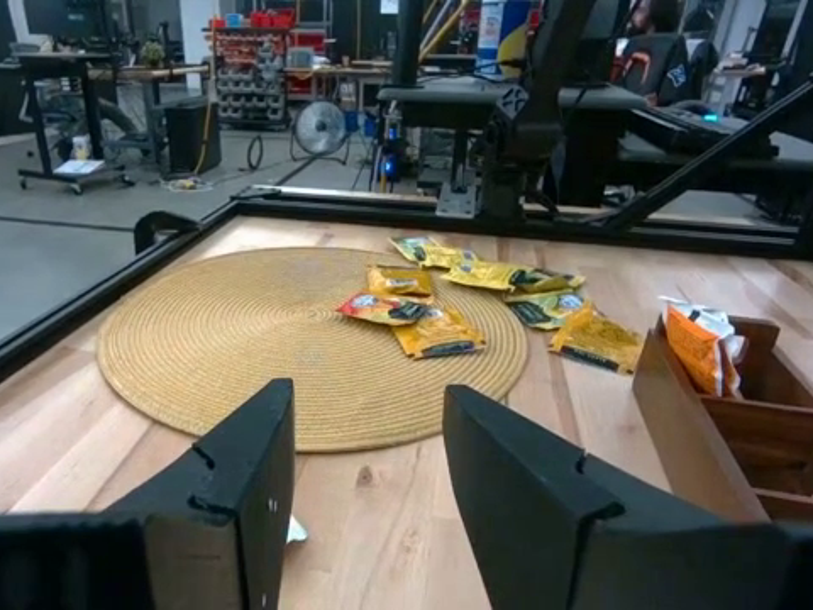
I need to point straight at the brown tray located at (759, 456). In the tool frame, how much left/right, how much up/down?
It's 23.7 centimeters to the right and 12.9 centimeters down in the gripper's frame.
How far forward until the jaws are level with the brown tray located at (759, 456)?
Close to 16.8 centimeters.
